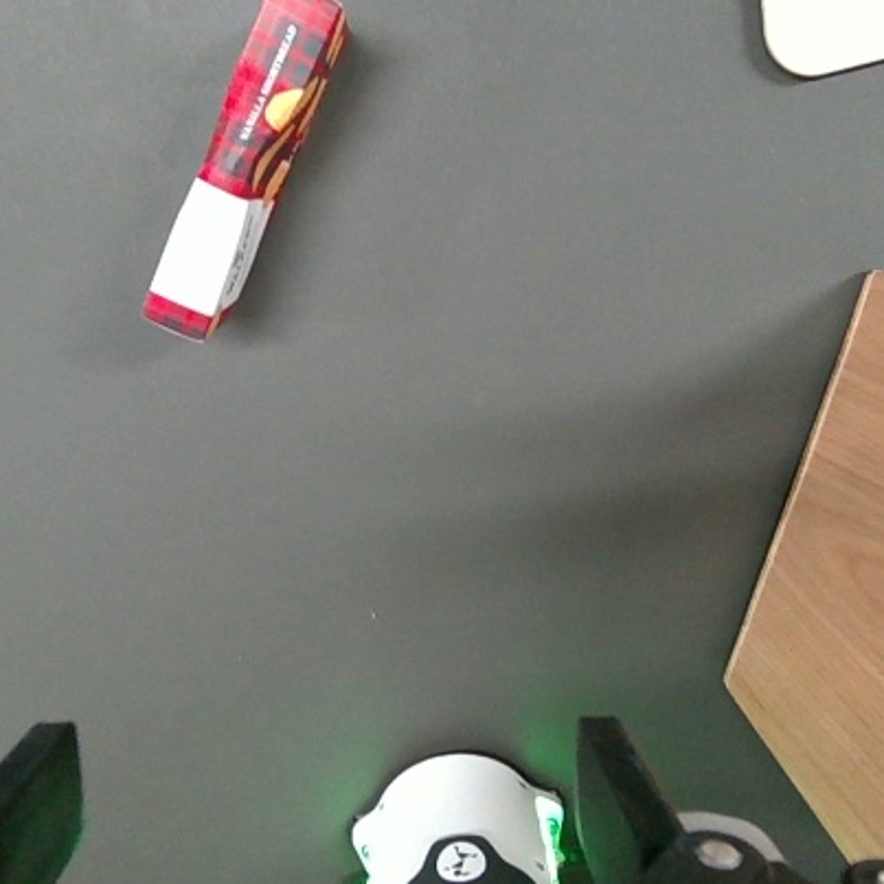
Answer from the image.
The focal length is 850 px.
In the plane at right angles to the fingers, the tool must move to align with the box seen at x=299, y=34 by 3.4 cm to the left and 23.1 cm up.
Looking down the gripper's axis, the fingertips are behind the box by 35.2 cm.
